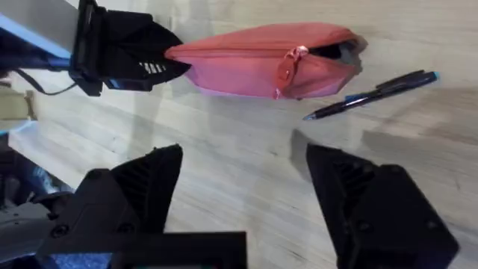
Input: Could you tell me whether the bag would fit into a gap 1in wide?
a: Yes
b: No
Output: b
Input: What does the bag measure lengthwise?
a: 21.7in
b: 37.4in
c: 7.3in
d: 12.6in
Output: c
